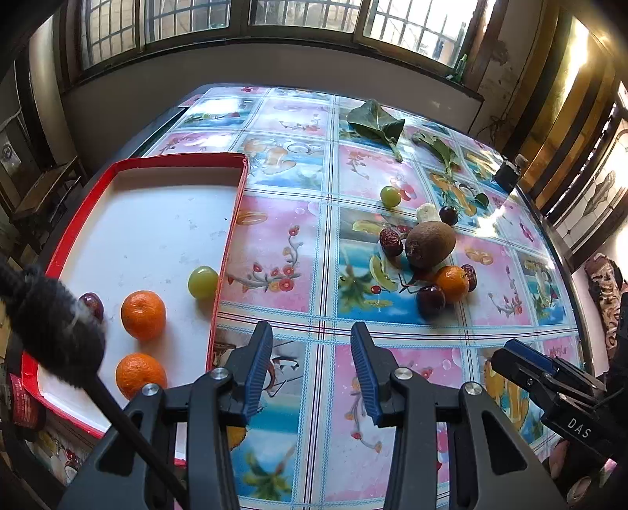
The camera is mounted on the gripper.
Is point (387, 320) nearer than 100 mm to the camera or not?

no

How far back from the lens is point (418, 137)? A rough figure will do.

399 mm

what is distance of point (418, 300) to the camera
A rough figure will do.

197 mm

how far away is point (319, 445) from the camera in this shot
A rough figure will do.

132 mm

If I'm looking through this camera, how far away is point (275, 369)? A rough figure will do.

159 mm

